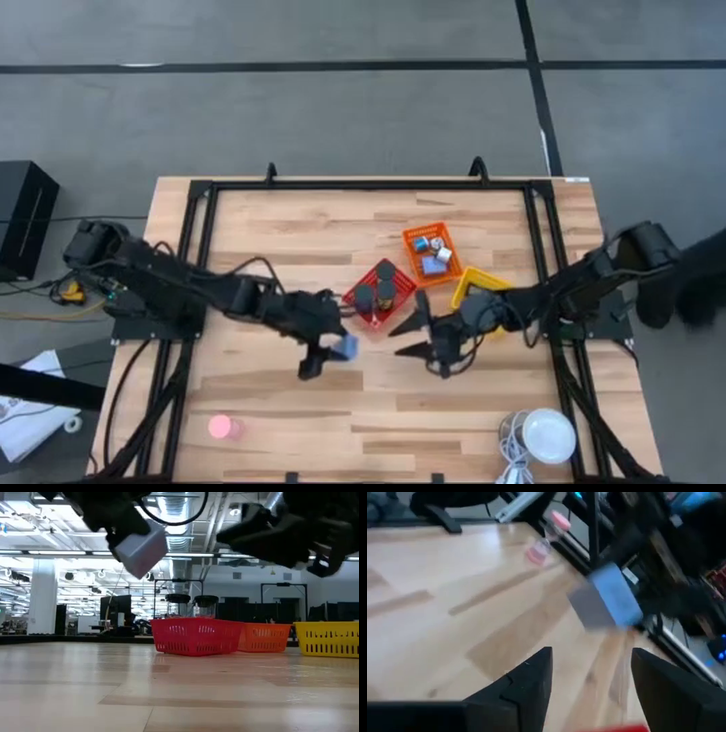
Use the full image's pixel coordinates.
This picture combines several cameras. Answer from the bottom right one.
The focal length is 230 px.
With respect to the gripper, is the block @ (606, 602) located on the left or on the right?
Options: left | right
right

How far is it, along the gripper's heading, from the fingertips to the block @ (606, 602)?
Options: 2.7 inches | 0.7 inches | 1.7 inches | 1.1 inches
2.7 inches

